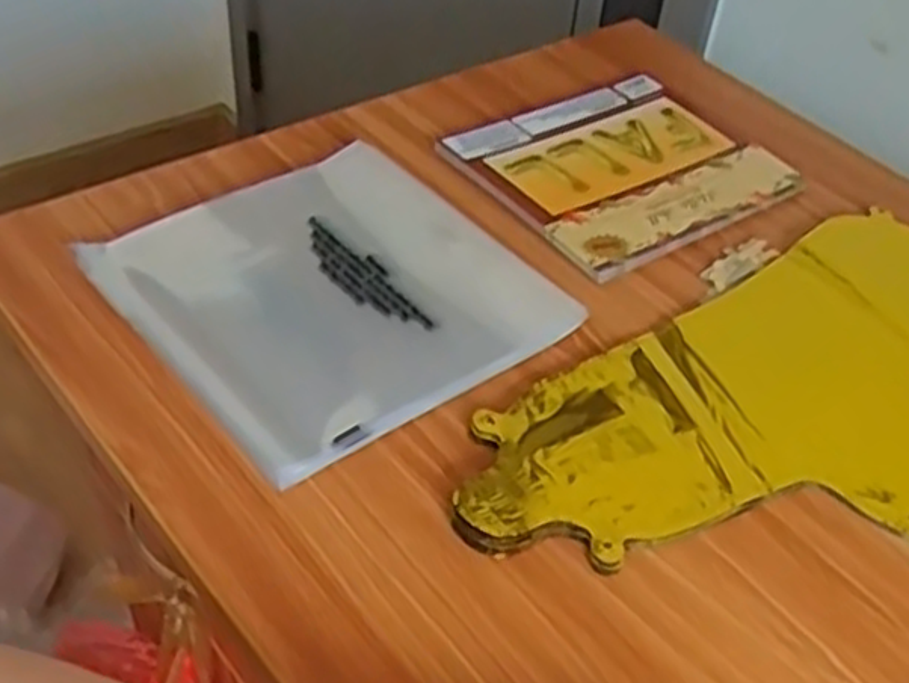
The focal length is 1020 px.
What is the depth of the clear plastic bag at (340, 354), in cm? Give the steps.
Edge pixels: (76, 247), (584, 318)
Physical span ≈ 28.3 cm
Span in the image = √((584 - 76)² + (318 - 247)²) = 513 px
Depth = focal length · physical span / span in the image = 1020 · 28.3 / 513 = 56.3 cm
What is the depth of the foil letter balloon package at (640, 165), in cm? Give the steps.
Edge pixels: (439, 142), (799, 186)
Physical span ≈ 24.0 cm
Span in the image = √((799 - 439)² + (186 - 142)²) = 363 px
Depth = focal length · physical span / span in the image = 1020 · 24.0 / 363 = 67.4 cm
